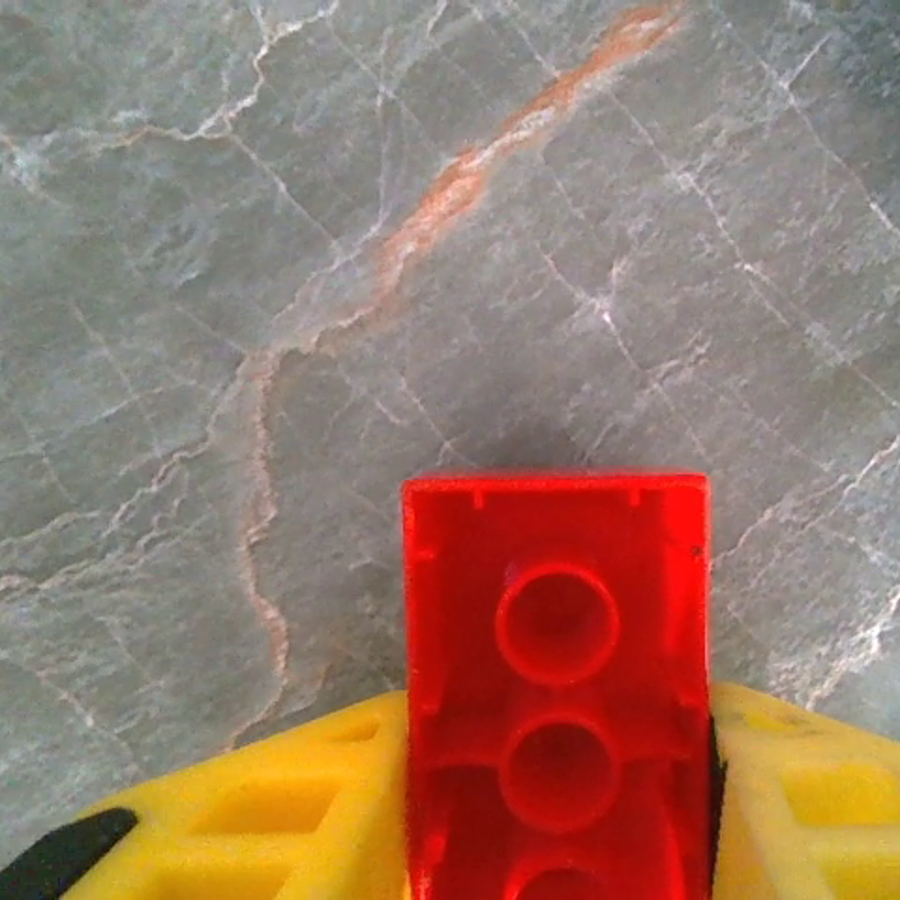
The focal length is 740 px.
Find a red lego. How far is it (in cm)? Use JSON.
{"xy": [559, 726], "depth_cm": 7.8}
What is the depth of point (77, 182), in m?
0.10
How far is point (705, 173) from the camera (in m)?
0.10
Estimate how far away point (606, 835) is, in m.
0.08
